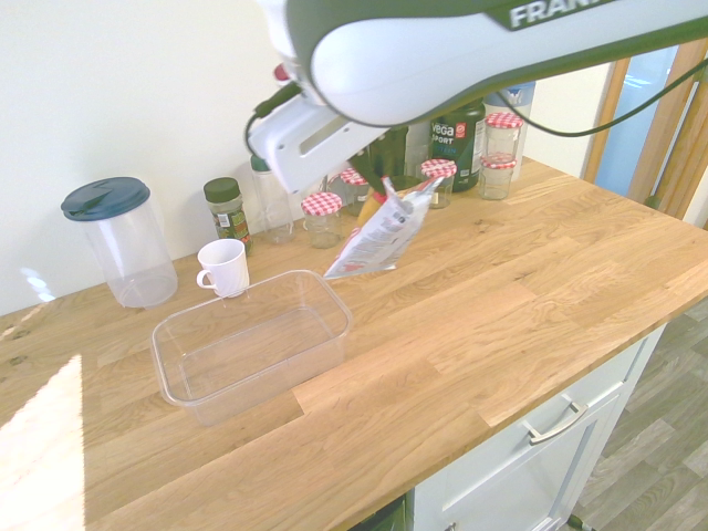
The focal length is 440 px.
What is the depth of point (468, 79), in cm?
21.3
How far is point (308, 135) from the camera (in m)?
0.394
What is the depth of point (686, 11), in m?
0.173
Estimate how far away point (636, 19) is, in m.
0.178
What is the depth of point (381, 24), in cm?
19.4
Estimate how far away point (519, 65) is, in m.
0.204
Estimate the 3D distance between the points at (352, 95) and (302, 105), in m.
0.164
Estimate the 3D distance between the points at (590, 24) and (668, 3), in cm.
2.7
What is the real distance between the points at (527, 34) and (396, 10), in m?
0.058
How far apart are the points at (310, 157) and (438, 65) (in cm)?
22.0
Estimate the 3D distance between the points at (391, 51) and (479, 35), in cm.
3.9
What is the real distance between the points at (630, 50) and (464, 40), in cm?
7.2
